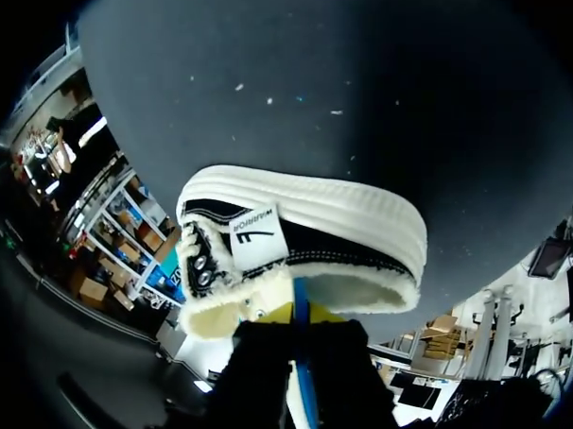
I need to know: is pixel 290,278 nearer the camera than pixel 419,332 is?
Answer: Yes
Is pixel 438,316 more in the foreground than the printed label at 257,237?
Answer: No
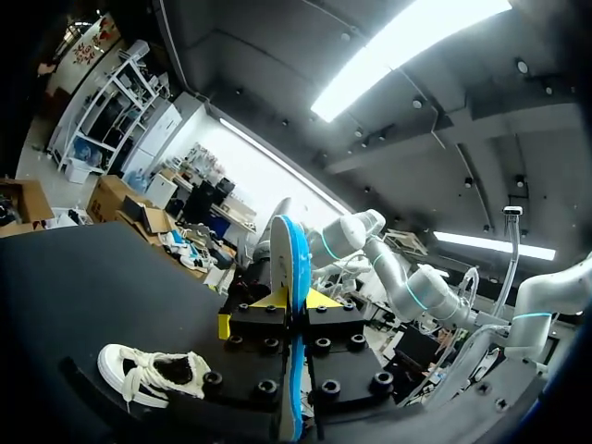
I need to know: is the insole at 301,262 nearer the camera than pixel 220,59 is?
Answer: Yes
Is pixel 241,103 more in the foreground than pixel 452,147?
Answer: No
